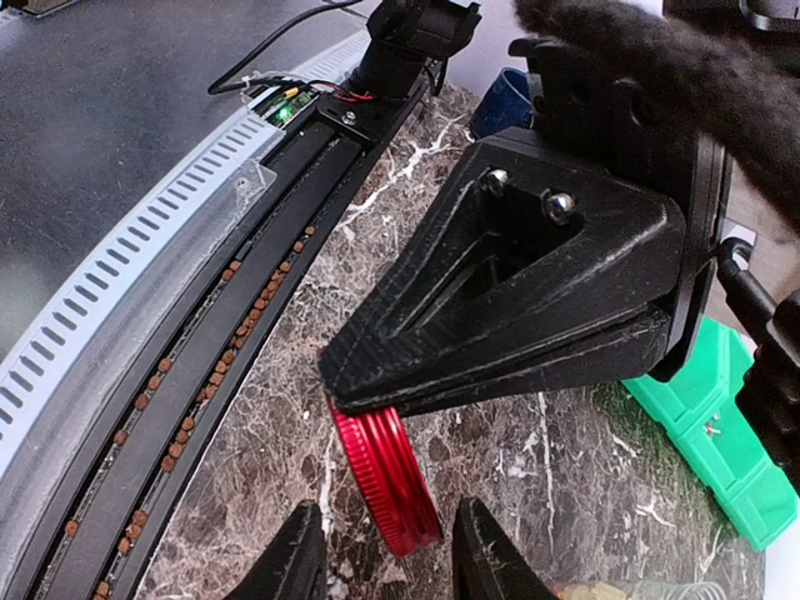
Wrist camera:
Query: Of the red lid or the candies, which one would someone be wrong to call the one on the left in this photo?
(A) the red lid (B) the candies
Result: A
Query: To put a marker next to the candies on the side nearest the red lid, should it go on the right or left of the candies in the photo?
(A) right (B) left
Result: A
Query: Assuming identical actual sizes, which would cover fewer pixels: the candies or the red lid?
(A) the red lid (B) the candies
Result: B
Query: If a sonar at the camera pinged, whose echo would come back first, the red lid or the candies?
(A) the candies (B) the red lid
Result: B
